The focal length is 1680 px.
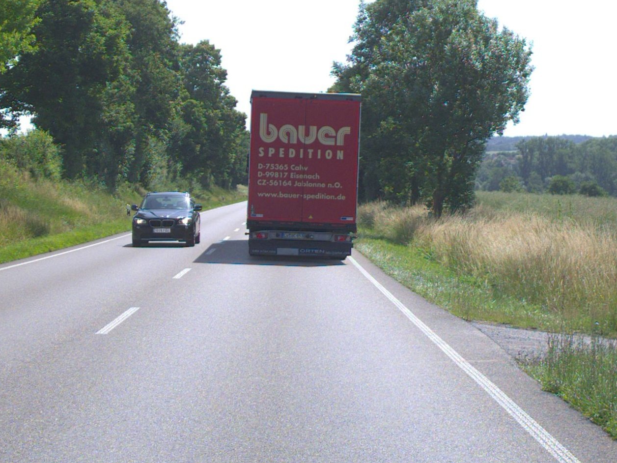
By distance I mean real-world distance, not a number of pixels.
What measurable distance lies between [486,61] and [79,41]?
1411 cm

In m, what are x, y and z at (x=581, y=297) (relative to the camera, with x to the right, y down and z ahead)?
(3.93, 0.94, 24.22)

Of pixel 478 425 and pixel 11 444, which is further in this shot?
pixel 478 425

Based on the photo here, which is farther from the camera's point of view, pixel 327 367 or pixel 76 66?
pixel 76 66

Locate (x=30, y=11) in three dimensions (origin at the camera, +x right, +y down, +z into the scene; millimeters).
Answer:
(-5685, -4478, 34392)

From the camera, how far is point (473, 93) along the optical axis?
59052 millimetres

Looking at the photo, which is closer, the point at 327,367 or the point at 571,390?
the point at 571,390

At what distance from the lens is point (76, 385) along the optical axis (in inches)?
520

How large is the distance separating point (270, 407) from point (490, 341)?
21.4 ft

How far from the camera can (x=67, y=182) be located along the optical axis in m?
74.2

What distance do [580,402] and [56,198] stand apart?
174 ft

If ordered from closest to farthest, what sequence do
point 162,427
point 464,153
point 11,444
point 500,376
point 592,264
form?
point 11,444
point 162,427
point 500,376
point 592,264
point 464,153

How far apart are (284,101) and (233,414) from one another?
1055 inches

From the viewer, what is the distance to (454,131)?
59717 mm

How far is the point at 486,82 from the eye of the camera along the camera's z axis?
5914 cm

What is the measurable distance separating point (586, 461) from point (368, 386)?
152 inches

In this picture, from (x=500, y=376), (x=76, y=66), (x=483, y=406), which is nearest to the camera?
(x=483, y=406)

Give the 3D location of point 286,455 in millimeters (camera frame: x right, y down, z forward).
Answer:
(-130, 1302, 9869)

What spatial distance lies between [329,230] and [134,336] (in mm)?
24142

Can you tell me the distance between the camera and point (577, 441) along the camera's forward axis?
10634 mm

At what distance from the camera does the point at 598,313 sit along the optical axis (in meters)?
21.8

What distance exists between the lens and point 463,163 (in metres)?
61.5

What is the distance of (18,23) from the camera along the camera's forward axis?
34.9 m
